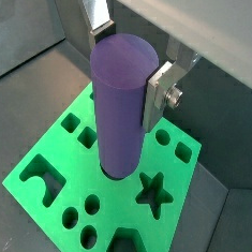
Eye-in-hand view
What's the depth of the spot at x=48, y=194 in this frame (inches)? About 9.7 inches
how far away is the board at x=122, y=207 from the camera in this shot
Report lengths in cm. About 23.5 centimetres
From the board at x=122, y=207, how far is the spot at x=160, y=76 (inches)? About 6.6 inches
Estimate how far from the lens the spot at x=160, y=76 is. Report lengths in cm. About 11.3 centimetres
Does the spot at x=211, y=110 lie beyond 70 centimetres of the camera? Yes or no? No
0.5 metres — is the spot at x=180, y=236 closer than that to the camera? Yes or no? Yes
